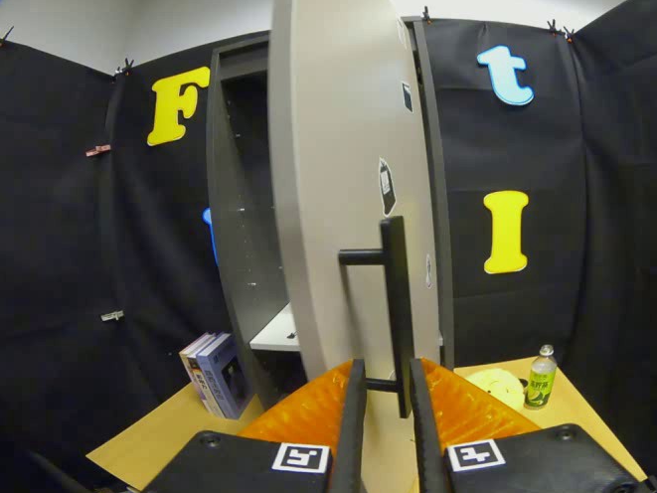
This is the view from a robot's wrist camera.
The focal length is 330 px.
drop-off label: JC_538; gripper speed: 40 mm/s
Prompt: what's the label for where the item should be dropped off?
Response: the drop-off label is JC_538.

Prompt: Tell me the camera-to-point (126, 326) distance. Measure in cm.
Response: 95.5

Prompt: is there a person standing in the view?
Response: no, there's no person in view.

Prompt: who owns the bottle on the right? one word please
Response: unknown

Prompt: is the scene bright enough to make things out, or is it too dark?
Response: it's bright enough to make things out clearly.

